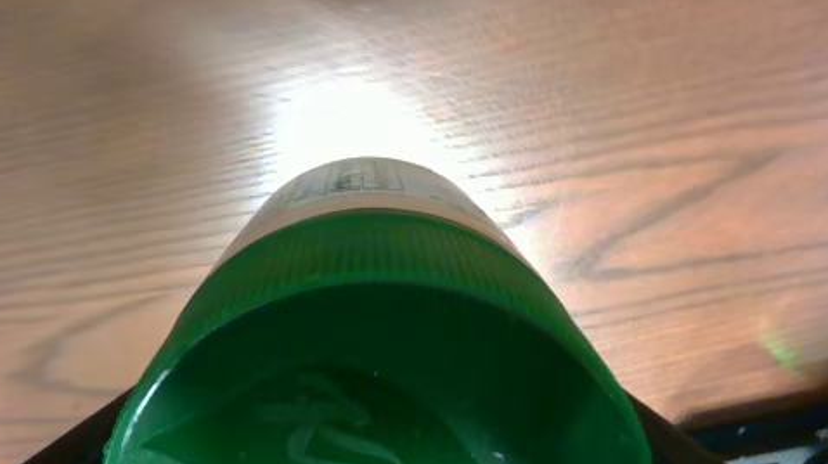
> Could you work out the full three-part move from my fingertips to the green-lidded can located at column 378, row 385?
3 mm to the right / 26 mm up / 22 mm back.
